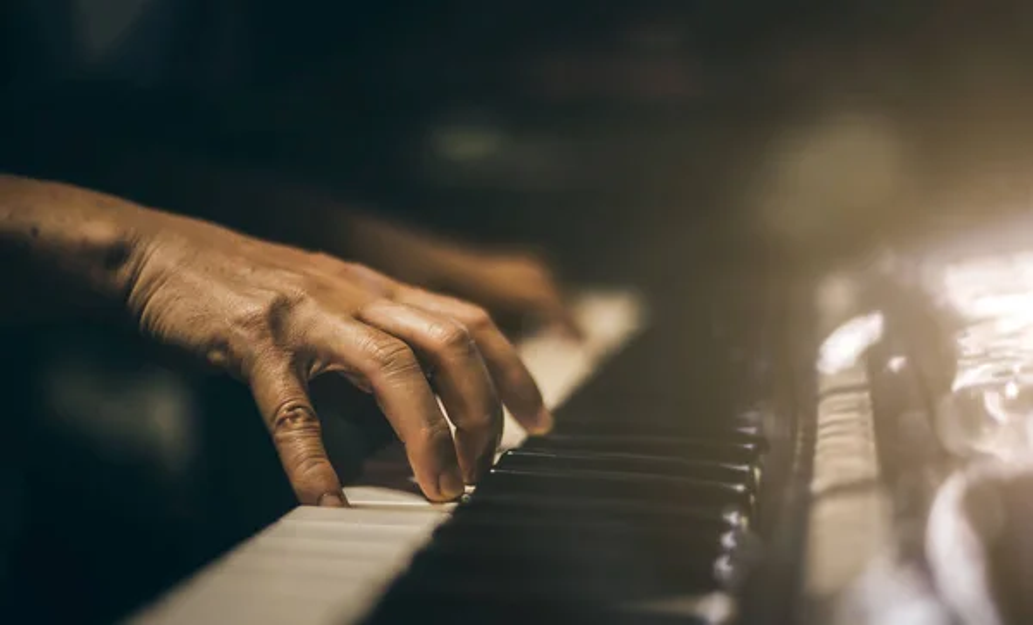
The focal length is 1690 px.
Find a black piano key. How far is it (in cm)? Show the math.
Pixel: (594, 510)
Edge pixels: (460, 507), (749, 517)
Apparent span = √((749 - 460)² + (517 - 507)²) = 289 px
Real span ≈ 9.0 cm
Distance = focal length · real span / apparent span = 1690 · 9.0 / 289 = 52.6 cm
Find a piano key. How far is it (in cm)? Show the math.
Pixel: (630, 464)
Edge pixels: (503, 457), (758, 474)
Apparent span = √((758 - 503)² + (474 - 457)²) = 256 px
Real span ≈ 8.8 cm
Distance = focal length · real span / apparent span = 1690 · 8.8 / 256 = 58.1 cm
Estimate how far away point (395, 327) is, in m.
0.592
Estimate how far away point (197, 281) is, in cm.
60.4
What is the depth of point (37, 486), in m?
0.666
